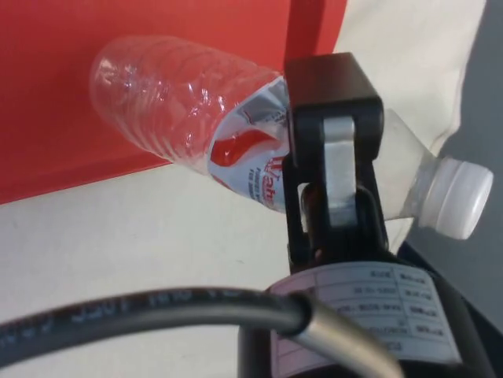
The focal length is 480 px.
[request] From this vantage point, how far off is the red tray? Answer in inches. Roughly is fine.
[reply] Approximately 14 inches.
